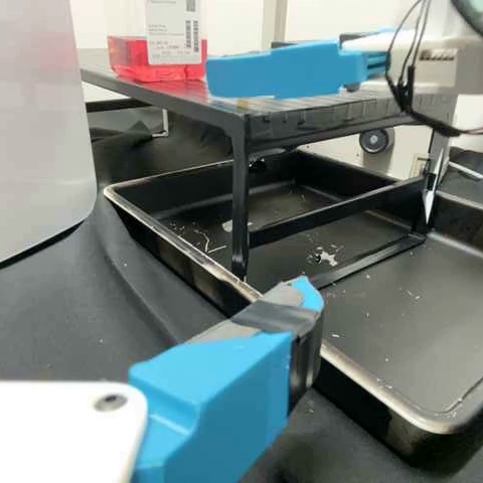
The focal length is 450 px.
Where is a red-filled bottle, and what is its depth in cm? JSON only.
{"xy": [158, 42], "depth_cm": 38.1}
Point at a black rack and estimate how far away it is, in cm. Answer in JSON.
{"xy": [261, 125], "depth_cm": 27.5}
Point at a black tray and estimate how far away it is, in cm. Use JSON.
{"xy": [433, 327], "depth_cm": 34.5}
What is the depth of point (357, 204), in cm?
38.6
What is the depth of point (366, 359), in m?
0.311
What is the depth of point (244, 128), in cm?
26.9
